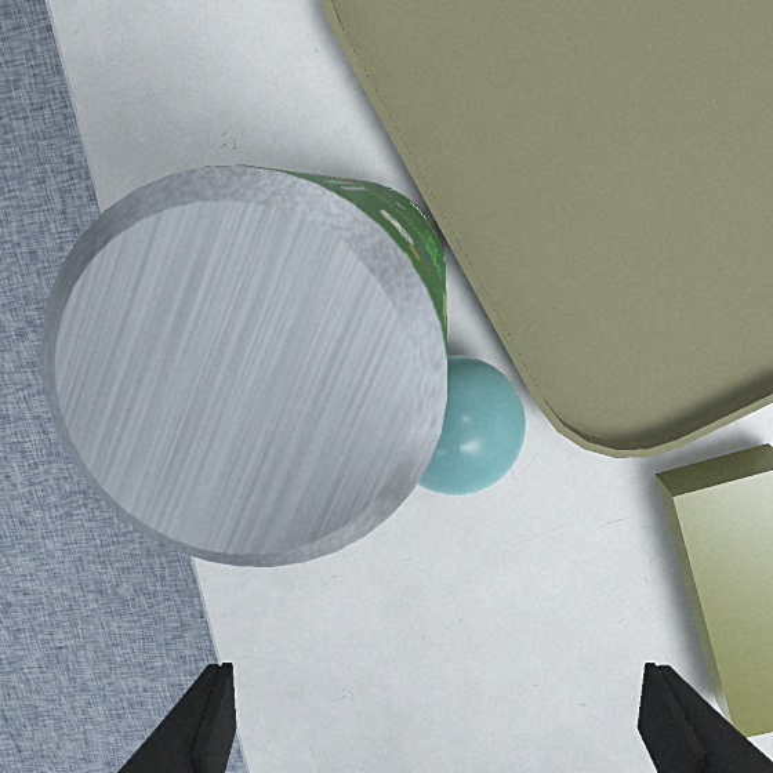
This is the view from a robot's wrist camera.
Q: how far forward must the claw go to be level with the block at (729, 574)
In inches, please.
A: Around 3.3 in forward.
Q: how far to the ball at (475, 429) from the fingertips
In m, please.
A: Around 0.075 m to the ball at (475, 429).
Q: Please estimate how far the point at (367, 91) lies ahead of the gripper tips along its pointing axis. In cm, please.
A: Close to 10.2 cm.
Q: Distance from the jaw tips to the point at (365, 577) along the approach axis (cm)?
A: Estimated 10.9 cm.
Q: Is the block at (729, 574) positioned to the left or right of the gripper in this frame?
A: From what I can see, right.
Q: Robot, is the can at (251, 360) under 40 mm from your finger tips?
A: No
